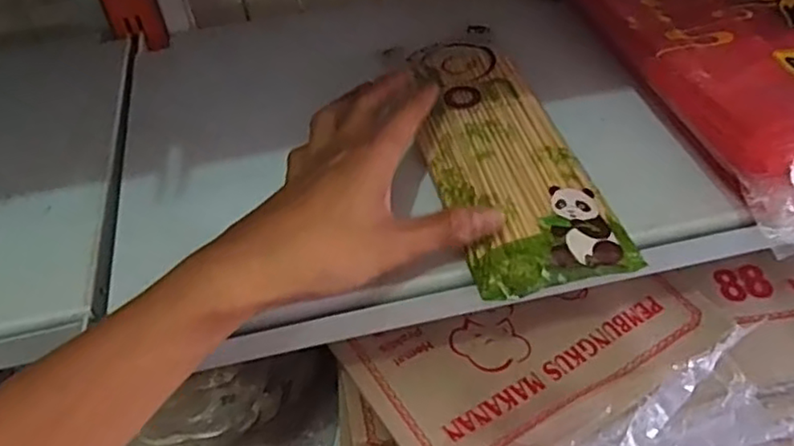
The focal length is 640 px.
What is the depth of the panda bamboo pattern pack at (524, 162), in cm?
41.2
